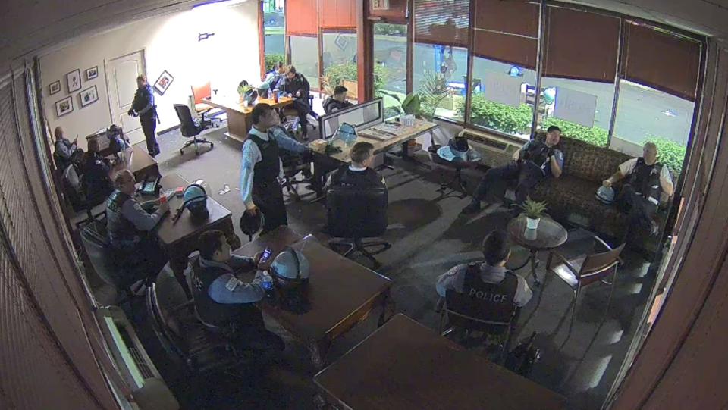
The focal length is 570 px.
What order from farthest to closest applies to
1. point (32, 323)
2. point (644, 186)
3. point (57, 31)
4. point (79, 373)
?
point (644, 186) → point (57, 31) → point (79, 373) → point (32, 323)

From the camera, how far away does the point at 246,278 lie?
4469mm

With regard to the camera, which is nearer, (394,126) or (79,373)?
(79,373)

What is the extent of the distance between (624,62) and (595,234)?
6.88ft

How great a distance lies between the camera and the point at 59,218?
10.6ft

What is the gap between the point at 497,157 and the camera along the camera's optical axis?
8297 millimetres

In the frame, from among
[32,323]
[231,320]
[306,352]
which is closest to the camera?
[32,323]

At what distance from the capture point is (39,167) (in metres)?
2.56

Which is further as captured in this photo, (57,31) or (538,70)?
(538,70)

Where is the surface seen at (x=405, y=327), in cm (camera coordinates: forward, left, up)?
(371, -27, -80)

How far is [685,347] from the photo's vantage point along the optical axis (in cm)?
143

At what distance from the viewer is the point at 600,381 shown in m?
4.71

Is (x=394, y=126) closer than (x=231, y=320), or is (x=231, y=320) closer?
(x=231, y=320)

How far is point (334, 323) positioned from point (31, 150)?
2.21 meters

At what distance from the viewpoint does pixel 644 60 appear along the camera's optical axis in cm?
663

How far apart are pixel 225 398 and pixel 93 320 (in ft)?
5.78

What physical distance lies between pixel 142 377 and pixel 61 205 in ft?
5.93

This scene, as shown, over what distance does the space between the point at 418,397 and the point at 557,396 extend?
0.78m

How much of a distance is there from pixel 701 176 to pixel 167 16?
31.5 ft

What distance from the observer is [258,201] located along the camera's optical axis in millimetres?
5801

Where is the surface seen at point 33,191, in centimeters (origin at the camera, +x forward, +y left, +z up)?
(213, 123, 5)

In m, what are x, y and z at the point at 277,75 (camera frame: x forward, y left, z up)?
(10.63, 1.61, 2.42)

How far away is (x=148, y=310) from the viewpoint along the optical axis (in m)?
4.00
